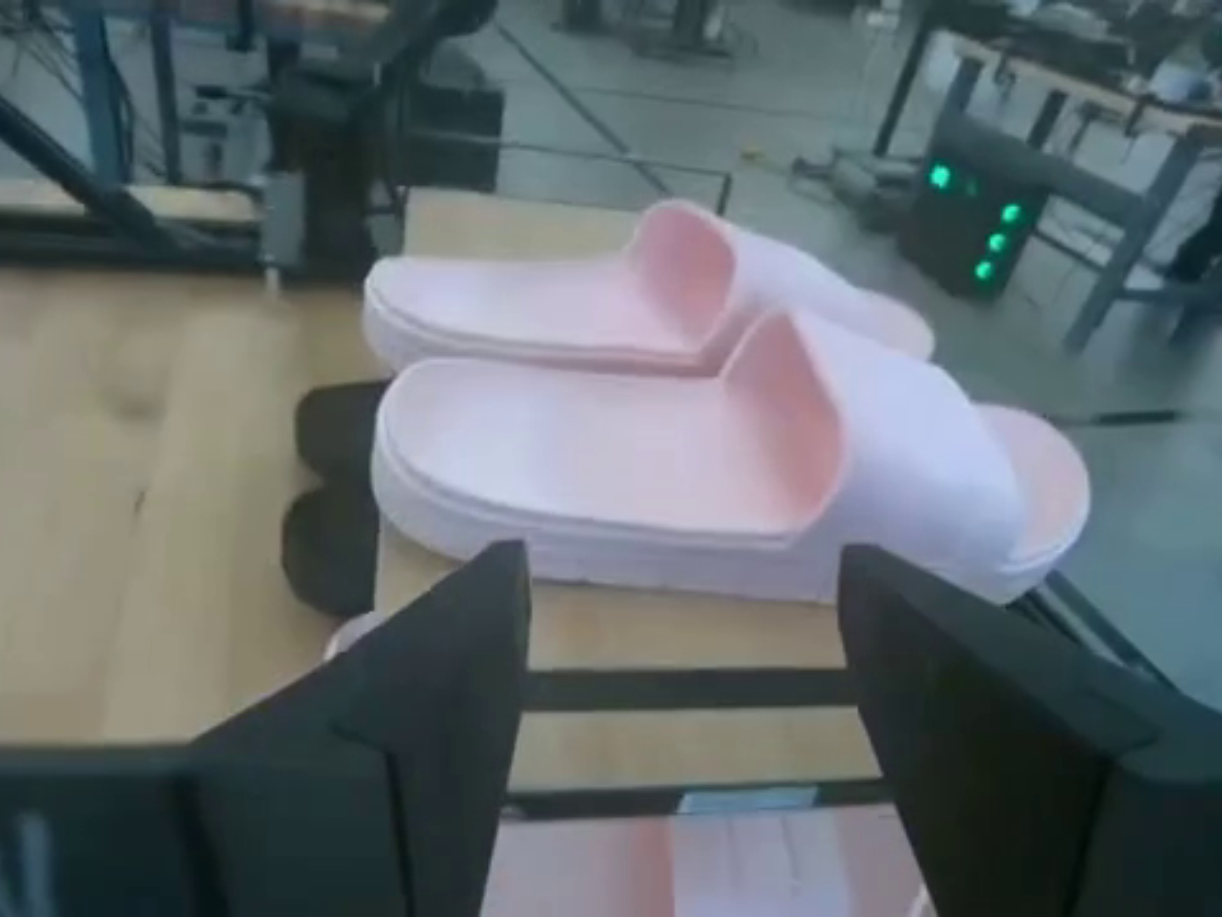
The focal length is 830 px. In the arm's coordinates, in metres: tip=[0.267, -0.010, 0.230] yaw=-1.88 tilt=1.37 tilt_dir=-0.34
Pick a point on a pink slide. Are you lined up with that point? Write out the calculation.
Pink slide: pixel (698, 485)
Going straight down, the gripper lands: below the image
Error right in the image ≈ 0.034 m
Error up in the image ≈ 0.134 m
Image right, in the arm's axes = (cos(yaw), sin(yaw)) = (cos(-1.88), sin(-1.88)) = (-0.304, -0.953)
Image up, in the arm's axes = (-sin(yaw), cos(yaw)) = (0.953, -0.304)
Move = error right × image right + error up × image up = 0.034 × (-0.304, -0.953) + 0.134 × (0.953, -0.304) = (0.117, -0.073) m
New position = tip + move = (0.267, -0.010) + (0.117, -0.073) = (0.384, -0.083) m
Length of the move = √(0.117² + (-0.073)²) = 0.138 m
Lined up (within 0.02 m)? 0.138 ≥ 0.02, so no
